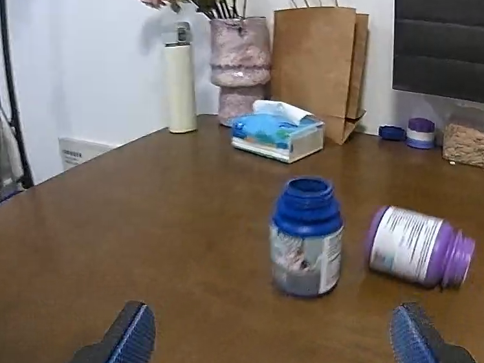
If the blue bottle near (307, 239) were nudged slightly to the right from the camera's view, would the blue bottle near (307, 239) and the purple bottle near (418, 247) end up closer together or further apart?
Answer: Closer together.
If someone accidentally deleted half the image and the purple bottle near (418, 247) survived, which half went, right or left?
Answer: Left.
